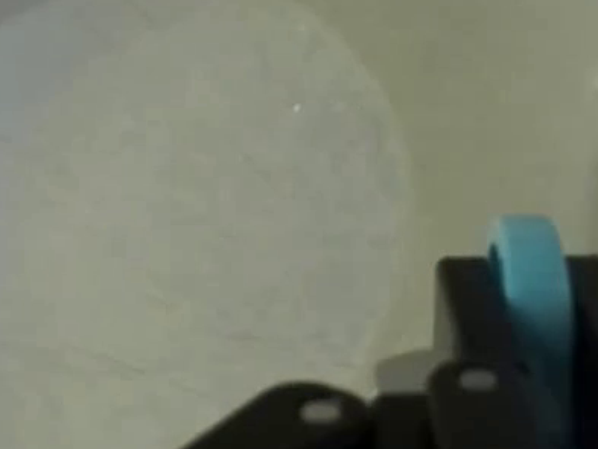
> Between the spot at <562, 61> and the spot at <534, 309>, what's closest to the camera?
the spot at <534, 309>
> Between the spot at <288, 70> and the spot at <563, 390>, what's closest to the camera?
the spot at <563, 390>
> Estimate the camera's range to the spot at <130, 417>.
about 27.6cm
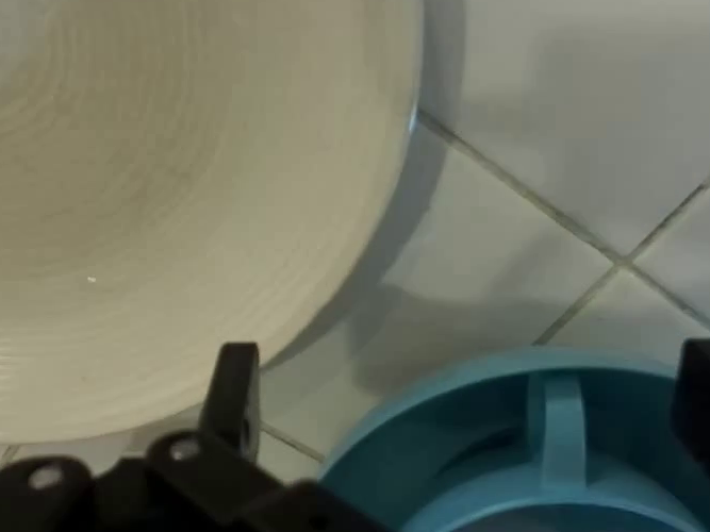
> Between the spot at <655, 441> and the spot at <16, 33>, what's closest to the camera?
the spot at <16, 33>
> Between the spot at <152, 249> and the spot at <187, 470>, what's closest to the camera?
the spot at <187, 470>
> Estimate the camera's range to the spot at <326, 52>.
about 17.7cm
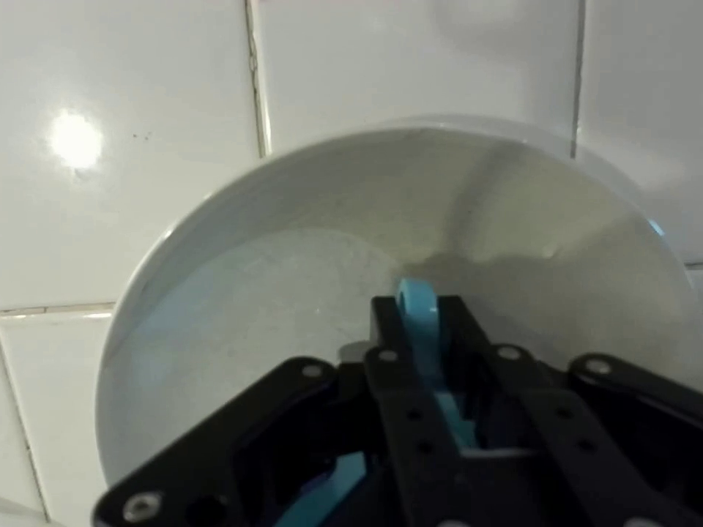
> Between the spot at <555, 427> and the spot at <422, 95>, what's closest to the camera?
the spot at <555, 427>
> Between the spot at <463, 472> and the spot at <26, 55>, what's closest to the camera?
the spot at <463, 472>
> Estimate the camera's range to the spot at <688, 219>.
about 20.4cm
